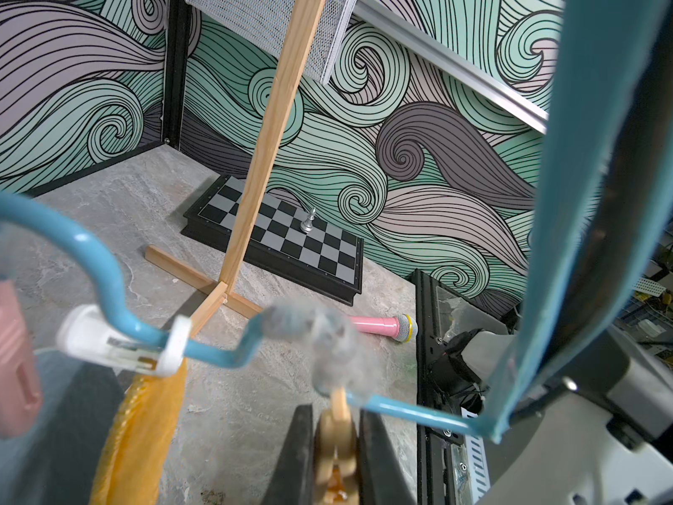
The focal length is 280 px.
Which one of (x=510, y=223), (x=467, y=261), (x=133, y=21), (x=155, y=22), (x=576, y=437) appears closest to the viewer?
(x=576, y=437)

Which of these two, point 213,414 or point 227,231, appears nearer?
point 213,414

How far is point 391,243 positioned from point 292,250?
0.328m

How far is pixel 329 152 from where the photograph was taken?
694mm

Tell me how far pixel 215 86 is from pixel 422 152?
50.5 cm

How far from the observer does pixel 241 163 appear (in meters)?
0.752

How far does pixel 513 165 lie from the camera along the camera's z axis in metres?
0.623

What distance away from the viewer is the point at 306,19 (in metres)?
0.272

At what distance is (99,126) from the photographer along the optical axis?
549 mm

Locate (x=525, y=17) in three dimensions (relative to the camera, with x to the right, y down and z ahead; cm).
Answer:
(32.8, -38.0, 49.7)

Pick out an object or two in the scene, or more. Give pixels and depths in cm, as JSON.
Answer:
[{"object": "tan clip", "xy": [337, 442], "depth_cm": 7.4}]

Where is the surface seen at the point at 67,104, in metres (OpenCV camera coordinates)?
(-0.454, -0.234, 0.476)

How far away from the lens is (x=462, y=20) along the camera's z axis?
51.6 centimetres

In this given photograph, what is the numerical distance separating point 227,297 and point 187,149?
1.636ft

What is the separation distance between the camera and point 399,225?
0.756 meters

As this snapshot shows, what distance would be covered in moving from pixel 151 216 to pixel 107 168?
0.463 ft

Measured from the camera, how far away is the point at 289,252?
1.828ft

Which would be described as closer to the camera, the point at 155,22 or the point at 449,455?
the point at 449,455
